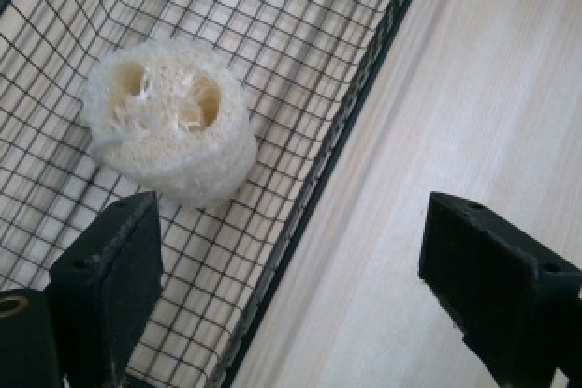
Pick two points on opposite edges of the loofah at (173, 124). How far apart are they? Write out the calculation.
Actual size ≈ 5.9 cm
Endpoints: (92, 142), (248, 109)
Size in the image = √((248 - 92)² + (142 - 109)²) = 159 px
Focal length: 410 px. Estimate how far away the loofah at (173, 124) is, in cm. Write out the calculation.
Distance from the camera = focal length · actual size / size in the image = 410 · 5.9 / 159 = 15.2 cm
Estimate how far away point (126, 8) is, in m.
0.243
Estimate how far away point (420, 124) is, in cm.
24.3
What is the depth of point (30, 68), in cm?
23.5
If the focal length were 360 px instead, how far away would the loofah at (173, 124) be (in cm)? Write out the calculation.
Distance from the camera = focal length · actual size / size in the image = 360 · 5.9 / 159 = 13.4 cm
